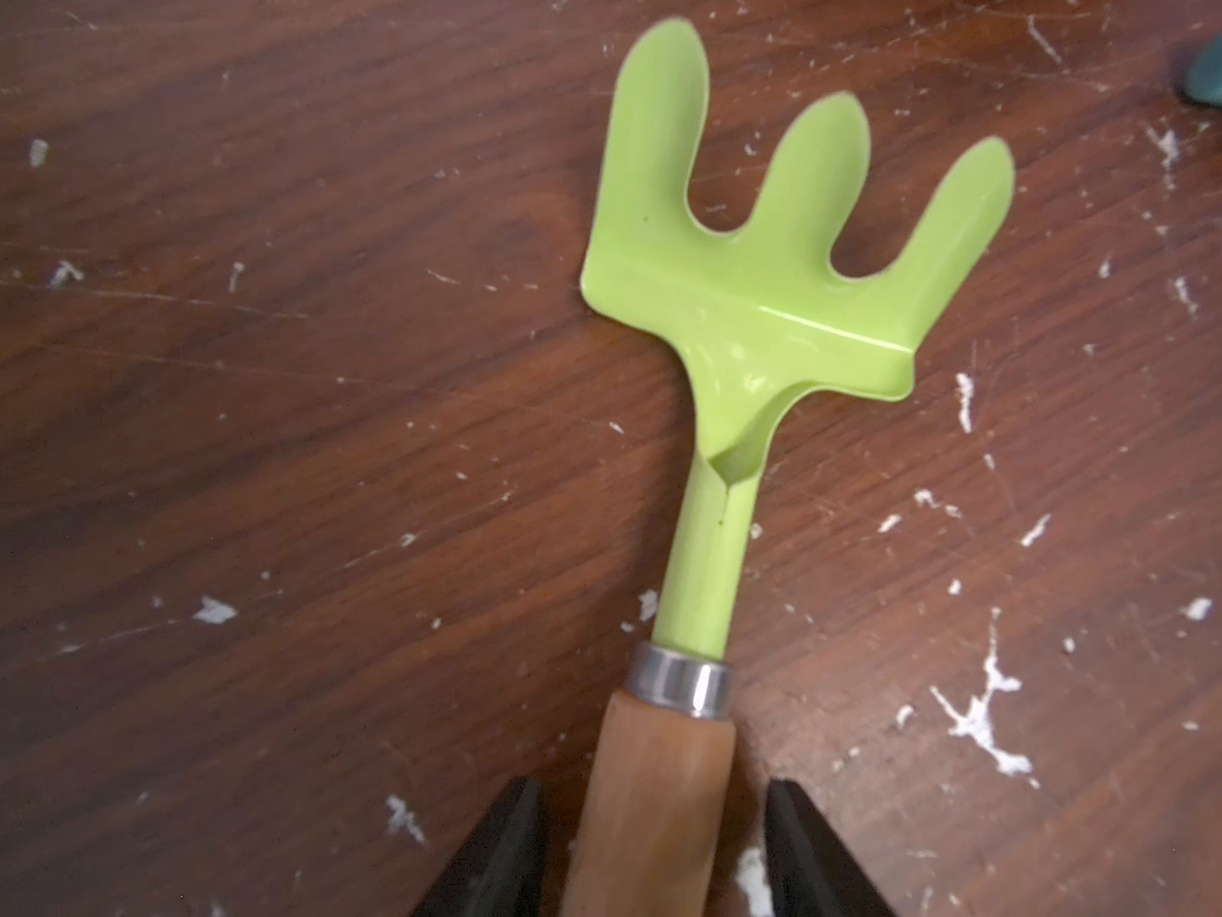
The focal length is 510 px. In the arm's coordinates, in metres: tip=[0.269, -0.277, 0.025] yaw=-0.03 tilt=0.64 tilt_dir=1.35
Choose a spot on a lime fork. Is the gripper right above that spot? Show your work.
Lime fork: pixel (756, 260)
Going straight down, the gripper lands at: (648, 785)
Gap right in the image ≈ 0.021 m
Gap up in the image ≈ 0.093 m
Image right, in the arm's axes = (cos(yaw), sin(yaw)) = (cos(-0.03), sin(-0.03)) = (1.000, -0.030)
Image up, in the arm's axes = (-sin(yaw), cos(yaw)) = (0.030, 1.000)
Move = gap right × image right + gap up × image up = 0.021 × (1.000, -0.030) + 0.093 × (0.030, 1.000) = (0.024, 0.092) m
New position = tip + move = (0.269, -0.277) + (0.024, 0.092) = (0.293, -0.185) m
Length of the move = √(0.024² + 0.092²) = 0.095 m
Lined up (within 0.02 m)? 0.095 ≥ 0.02, so no
